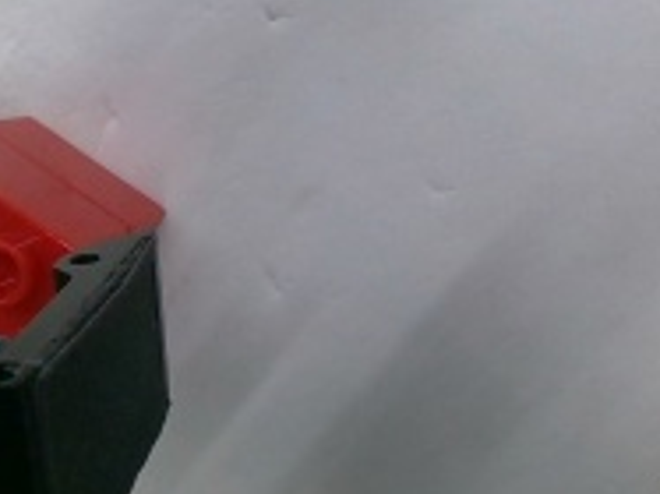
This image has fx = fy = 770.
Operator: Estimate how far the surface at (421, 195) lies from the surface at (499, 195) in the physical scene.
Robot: 1.4 centimeters
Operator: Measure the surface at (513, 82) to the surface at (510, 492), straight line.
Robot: 7.6 centimeters
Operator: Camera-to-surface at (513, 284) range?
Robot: 13.7 centimeters
